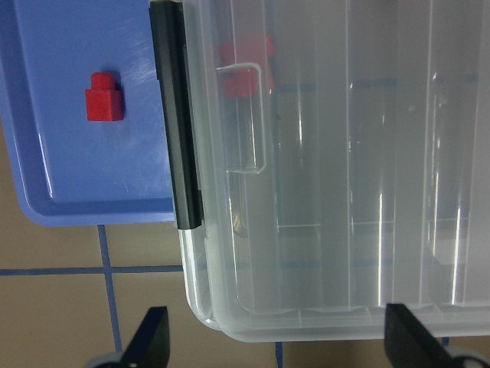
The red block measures 4.3 cm across.
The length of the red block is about 6.0 cm.
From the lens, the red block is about 42.0 cm away.
